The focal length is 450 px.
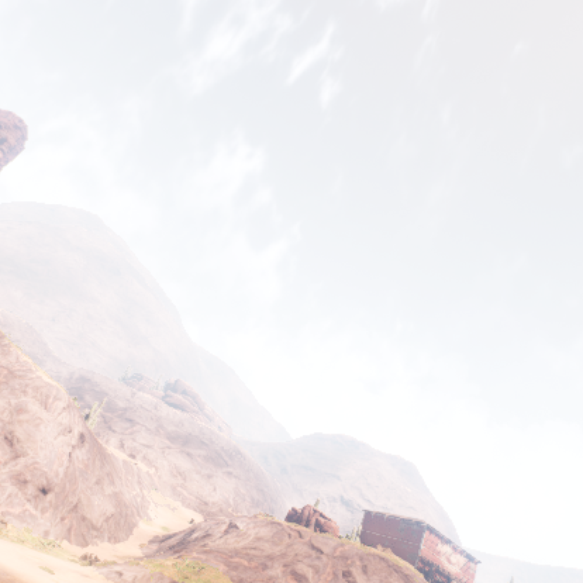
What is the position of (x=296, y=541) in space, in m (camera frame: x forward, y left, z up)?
(29.67, -0.30, -17.64)

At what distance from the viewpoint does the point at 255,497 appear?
63.5 m

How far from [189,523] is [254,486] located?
20515mm

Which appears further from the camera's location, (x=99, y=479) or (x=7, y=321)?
(x=7, y=321)

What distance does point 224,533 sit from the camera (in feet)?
103

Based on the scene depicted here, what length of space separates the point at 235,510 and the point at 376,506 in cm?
3051

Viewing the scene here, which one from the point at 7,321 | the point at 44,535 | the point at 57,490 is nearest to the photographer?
the point at 44,535

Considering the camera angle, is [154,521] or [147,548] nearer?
[147,548]

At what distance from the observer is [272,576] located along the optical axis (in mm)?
25495

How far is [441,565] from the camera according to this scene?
1691 inches

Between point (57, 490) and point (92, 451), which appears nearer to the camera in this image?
point (57, 490)

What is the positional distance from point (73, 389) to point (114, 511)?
38097mm

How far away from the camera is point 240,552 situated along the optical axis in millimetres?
28070

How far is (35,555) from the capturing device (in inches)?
804

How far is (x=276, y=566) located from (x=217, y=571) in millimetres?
3928

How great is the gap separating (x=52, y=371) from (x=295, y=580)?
196 feet

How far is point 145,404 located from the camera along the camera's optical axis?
66978 mm

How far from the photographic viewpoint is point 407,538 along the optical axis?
1699 inches

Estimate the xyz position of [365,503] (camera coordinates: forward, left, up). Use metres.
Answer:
(76.54, -12.96, -38.02)

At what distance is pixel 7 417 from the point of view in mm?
29070

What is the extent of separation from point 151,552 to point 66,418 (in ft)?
40.0

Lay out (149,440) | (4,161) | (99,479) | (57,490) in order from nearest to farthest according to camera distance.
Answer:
(57,490)
(99,479)
(149,440)
(4,161)

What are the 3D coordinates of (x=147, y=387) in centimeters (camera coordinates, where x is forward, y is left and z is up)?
(7649, 2551, -1743)
